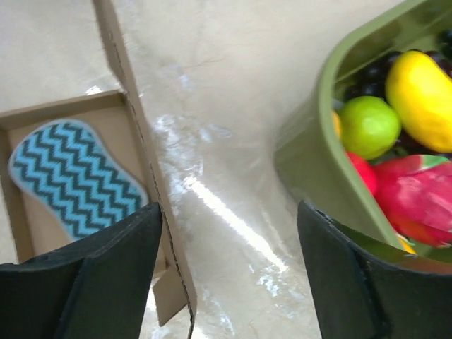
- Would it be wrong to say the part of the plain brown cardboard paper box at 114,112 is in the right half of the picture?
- Yes.
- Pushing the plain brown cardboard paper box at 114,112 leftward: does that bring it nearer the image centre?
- No.
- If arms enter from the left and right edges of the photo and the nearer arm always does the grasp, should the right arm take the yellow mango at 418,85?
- Yes.
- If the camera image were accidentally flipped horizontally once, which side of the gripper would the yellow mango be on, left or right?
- Left.
